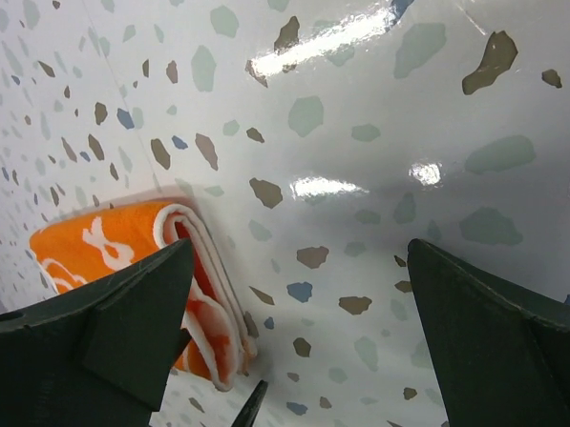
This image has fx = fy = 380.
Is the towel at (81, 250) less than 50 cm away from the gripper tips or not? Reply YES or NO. YES
